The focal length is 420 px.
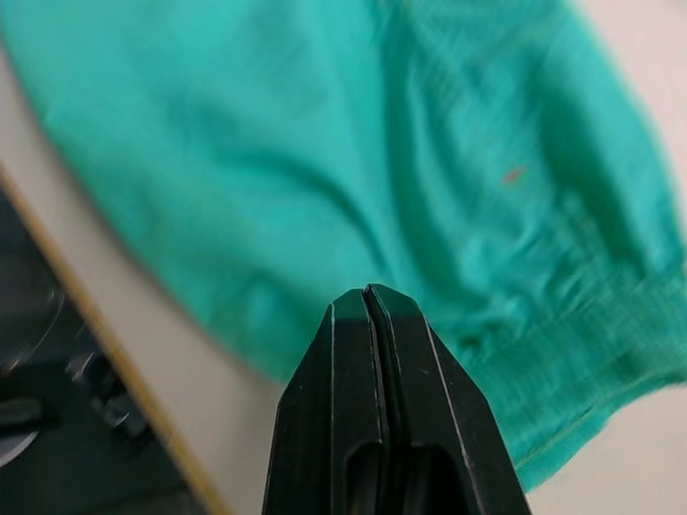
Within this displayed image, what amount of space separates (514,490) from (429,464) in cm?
1.1

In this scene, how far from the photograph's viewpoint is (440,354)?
0.07 meters

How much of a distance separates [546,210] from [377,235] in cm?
5.7

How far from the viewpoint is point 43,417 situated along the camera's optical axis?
0.80 meters

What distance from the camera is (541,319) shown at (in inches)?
4.79

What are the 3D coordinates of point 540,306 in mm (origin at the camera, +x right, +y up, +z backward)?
(58, -15, -123)

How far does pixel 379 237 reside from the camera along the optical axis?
12.7 centimetres

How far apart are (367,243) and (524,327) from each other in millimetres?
52

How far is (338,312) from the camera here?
0.257ft

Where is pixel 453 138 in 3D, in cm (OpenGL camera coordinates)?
(3.7, 3.9, -14.1)

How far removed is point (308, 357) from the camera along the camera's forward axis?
7.1cm

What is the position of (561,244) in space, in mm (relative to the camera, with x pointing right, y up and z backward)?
(69, 3, -132)

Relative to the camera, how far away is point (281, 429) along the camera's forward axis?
0.06 metres

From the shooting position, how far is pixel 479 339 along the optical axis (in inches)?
4.70

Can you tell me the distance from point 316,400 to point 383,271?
0.06m

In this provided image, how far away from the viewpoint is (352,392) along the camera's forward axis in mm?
62
